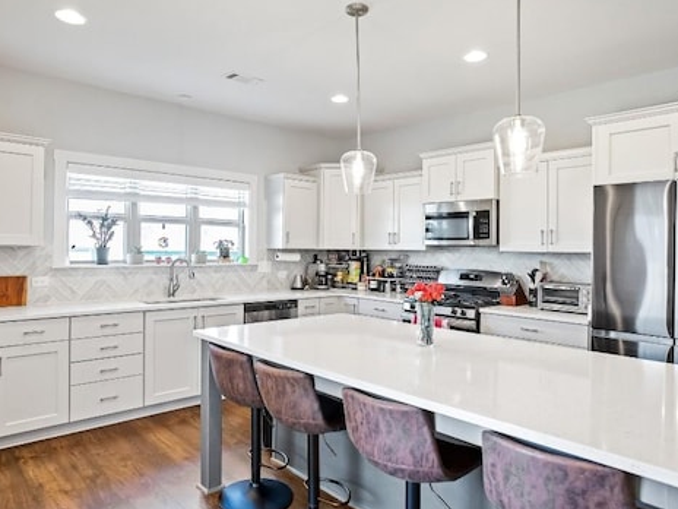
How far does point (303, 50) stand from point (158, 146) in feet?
6.36

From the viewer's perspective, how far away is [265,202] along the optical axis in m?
5.60

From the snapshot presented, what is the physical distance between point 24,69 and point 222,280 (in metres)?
2.48

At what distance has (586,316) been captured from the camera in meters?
3.82

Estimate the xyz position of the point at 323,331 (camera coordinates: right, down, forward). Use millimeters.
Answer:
(-91, 447, 2945)

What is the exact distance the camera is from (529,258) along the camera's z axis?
464cm

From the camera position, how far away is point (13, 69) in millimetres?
3841

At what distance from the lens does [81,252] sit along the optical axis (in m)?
4.32

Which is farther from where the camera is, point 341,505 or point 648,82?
point 648,82

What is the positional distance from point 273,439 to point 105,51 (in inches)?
113

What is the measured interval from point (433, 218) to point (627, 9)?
96.6 inches

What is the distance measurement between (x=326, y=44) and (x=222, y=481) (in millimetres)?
2826

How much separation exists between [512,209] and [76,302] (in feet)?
12.5

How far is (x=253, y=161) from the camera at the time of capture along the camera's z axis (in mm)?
5486

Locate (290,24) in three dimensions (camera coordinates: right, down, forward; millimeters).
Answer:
(-298, -1391, 3080)

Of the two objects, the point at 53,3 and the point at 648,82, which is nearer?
the point at 53,3

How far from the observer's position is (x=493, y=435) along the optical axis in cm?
148

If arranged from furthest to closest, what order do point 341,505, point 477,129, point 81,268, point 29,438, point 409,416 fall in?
point 477,129
point 81,268
point 29,438
point 341,505
point 409,416

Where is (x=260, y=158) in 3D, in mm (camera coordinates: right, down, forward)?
(-861, -1049, 5555)

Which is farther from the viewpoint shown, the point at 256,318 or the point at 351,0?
the point at 256,318

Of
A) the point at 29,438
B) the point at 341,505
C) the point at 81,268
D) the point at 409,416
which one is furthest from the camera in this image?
the point at 81,268

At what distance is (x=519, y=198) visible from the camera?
4.42m

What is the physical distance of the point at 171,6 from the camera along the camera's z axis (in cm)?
284
